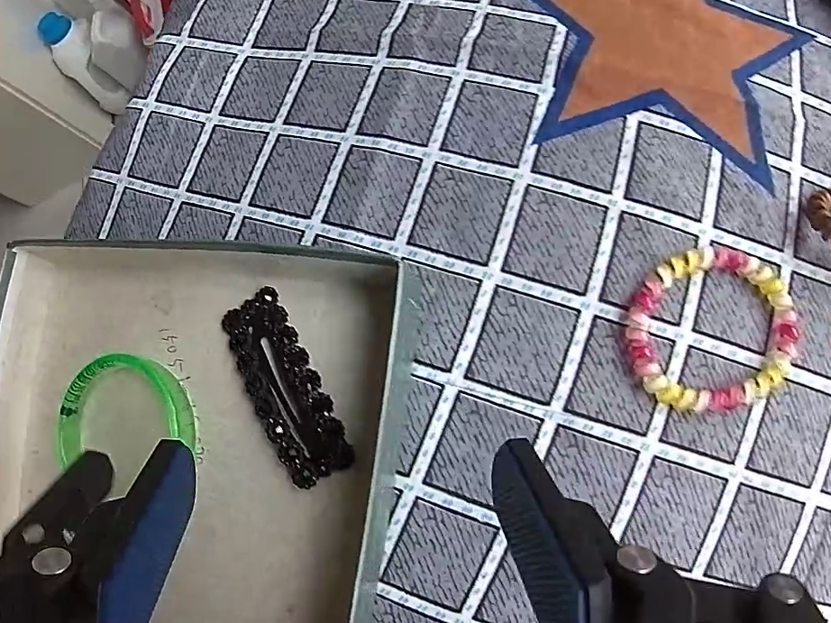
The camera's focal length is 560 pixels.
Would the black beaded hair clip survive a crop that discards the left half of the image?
no
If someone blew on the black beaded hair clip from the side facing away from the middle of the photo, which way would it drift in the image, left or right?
right
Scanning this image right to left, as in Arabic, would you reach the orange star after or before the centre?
before
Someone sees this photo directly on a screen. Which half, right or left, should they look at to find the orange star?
right
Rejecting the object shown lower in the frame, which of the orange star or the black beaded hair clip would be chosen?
the orange star
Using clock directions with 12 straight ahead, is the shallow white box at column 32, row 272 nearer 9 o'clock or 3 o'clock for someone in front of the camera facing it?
3 o'clock
